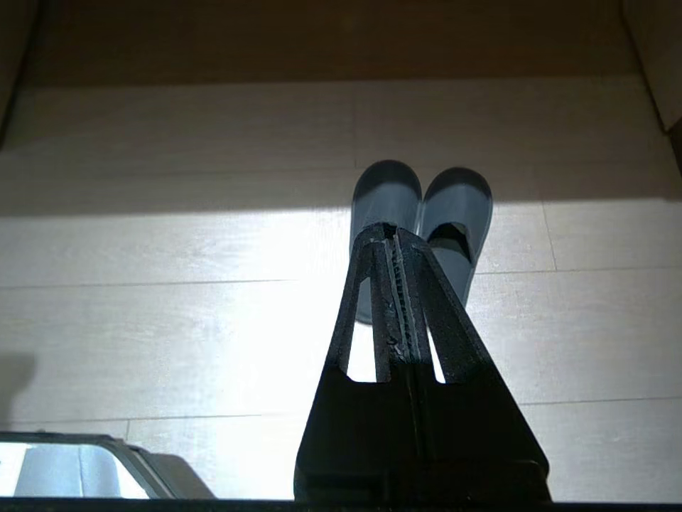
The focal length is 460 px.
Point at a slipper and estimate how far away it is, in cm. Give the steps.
Location: (457, 205)
Endpoints: (421, 224), (483, 243)
Apparent size = sqrt((483 - 421)**2 + (243 - 224)**2) = 65 px
Physical size ~ 10.1 cm
Depth = focal length * physical size / apparent size = 460 * 10.1 / 65 = 71.5 cm
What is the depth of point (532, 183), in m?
0.78
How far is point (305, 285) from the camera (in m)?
0.71
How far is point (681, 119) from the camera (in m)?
0.77
